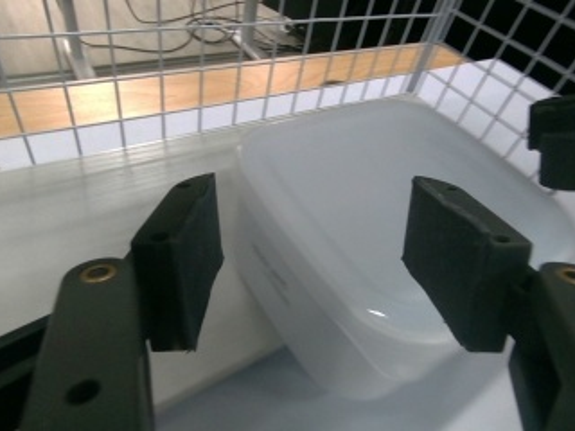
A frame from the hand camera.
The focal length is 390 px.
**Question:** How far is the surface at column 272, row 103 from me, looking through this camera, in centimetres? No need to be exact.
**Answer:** Around 32 centimetres

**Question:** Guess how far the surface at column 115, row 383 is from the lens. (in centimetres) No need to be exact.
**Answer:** Around 5 centimetres

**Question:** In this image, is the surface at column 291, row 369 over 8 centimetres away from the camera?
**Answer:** Yes

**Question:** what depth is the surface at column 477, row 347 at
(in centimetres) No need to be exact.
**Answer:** Around 8 centimetres

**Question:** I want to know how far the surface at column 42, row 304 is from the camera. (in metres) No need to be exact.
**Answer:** Around 0.16 metres

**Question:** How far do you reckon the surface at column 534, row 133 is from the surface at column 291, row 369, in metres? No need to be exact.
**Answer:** Around 0.16 metres

